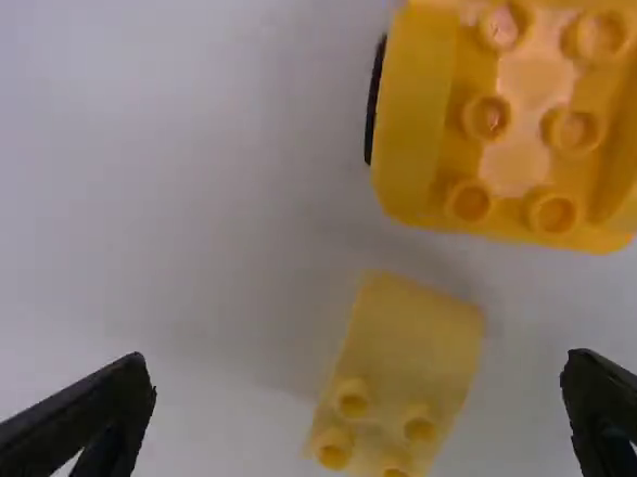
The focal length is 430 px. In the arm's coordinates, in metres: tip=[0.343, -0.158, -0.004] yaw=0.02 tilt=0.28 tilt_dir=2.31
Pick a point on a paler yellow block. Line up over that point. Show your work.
Paler yellow block: pixel (396, 389)
Spot straight below the gripper: (363, 358)
Error right in the image ≈ 0.008 m
Error up in the image ≈ -0.008 m
Image right, in the arm's axes = (cos(yaw), sin(yaw)) = (cos(0.02), sin(0.02)) = (1.000, 0.020)
Image up, in the arm's axes = (-sin(yaw), cos(yaw)) = (-0.020, 1.000)
Move = error right × image right + error up × image up = 0.008 × (1.000, 0.020) + (-0.008) × (-0.020, 1.000) = (0.008, -0.008) m
Goal = tip + move = (0.343, -0.158) + (0.008, -0.008) = (0.351, -0.166) m
Length of the move = √(0.008² + (-0.008)²) = 0.011 m
Lined up before moving (within 0.02 m)? 0.011 < 0.02, so yes
